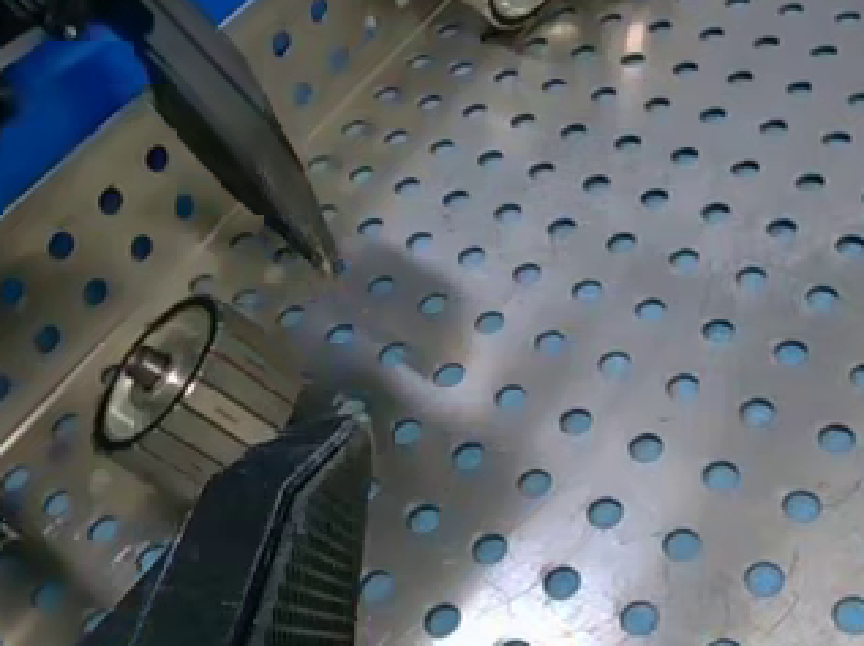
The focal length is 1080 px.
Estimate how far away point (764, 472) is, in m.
0.192
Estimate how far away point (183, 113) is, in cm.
21.7
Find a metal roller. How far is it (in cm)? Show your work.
Position in the image: (203, 388)
Edge pixels: (127, 465), (262, 330)
Size in pixels = √((262 − 127)² + (465 − 330)²) = 191 px
True size ≈ 3.7 cm
Depth = focal length × true size / size in pixels = 1080 × 3.7 / 191 = 20.9 cm
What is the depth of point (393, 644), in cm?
18.6
